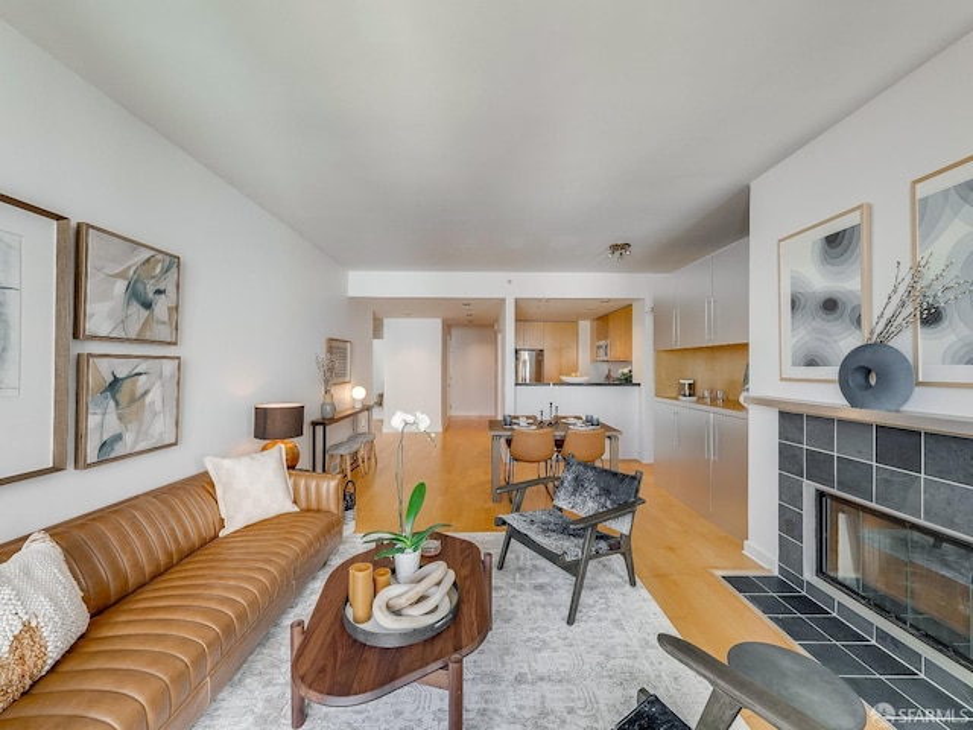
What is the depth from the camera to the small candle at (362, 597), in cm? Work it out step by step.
Edges: (361, 562), (361, 623)
Actual size across the line of sight ≈ 22.2 cm
Apparent size = 623 − 562 = 61 px
Focal length ≈ 410 px
Depth = focal length × actual size ÷ apparent size = 410 × 22.2 ÷ 61 = 149.2 cm
